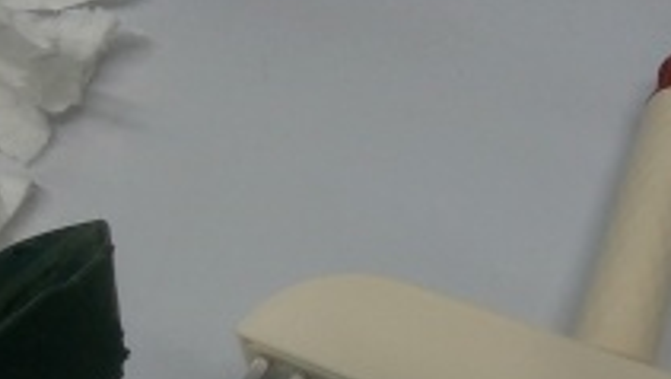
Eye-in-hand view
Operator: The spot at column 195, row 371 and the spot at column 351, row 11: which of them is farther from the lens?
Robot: The spot at column 351, row 11
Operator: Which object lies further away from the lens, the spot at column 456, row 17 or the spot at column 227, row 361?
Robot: The spot at column 456, row 17
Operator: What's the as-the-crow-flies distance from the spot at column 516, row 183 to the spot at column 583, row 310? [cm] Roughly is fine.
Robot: Approximately 6 cm
